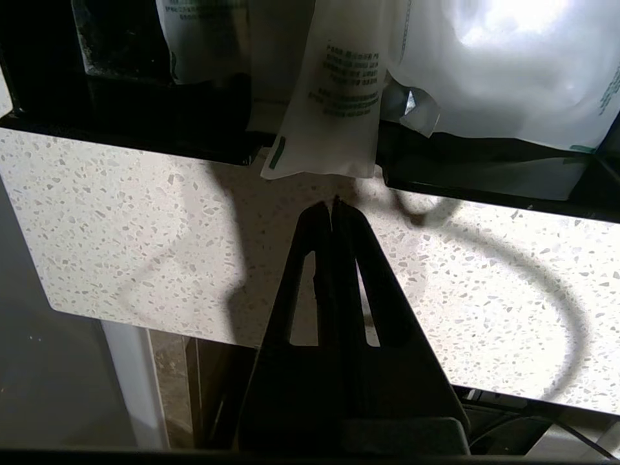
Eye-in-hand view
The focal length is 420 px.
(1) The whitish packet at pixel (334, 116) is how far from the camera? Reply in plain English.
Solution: About 12.2 cm from the camera.
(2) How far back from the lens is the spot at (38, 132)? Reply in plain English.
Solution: The depth is 13.3 cm.
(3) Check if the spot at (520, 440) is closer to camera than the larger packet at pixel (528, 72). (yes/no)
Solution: No.
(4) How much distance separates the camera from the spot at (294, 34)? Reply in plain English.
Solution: Approximately 13.0 cm.
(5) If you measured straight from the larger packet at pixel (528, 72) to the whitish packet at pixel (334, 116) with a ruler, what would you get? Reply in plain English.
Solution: That's roughly 5.8 cm.
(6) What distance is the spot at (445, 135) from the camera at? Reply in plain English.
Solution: It's 14.2 cm away.
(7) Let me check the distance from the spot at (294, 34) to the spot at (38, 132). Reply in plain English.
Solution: Just about 8.8 cm.
